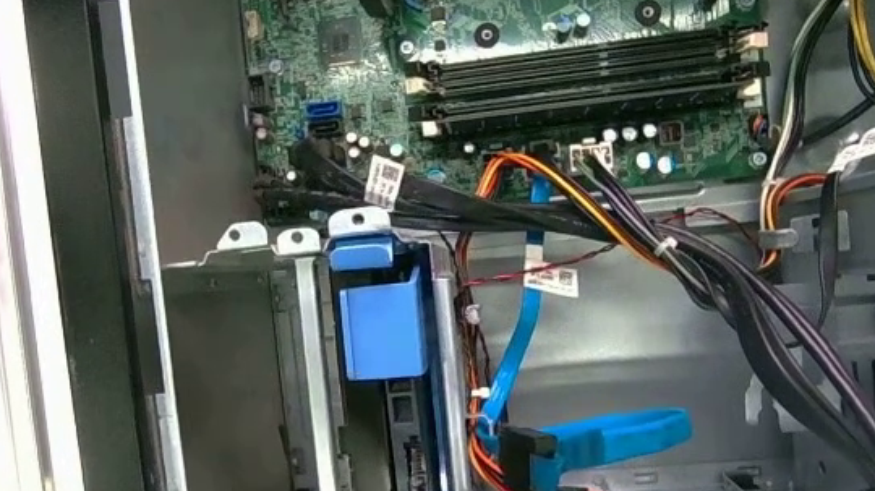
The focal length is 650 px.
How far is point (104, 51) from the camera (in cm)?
17.4
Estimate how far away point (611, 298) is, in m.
0.33
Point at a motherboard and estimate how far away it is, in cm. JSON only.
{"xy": [430, 38], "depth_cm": 31.5}
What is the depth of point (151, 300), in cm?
17.9
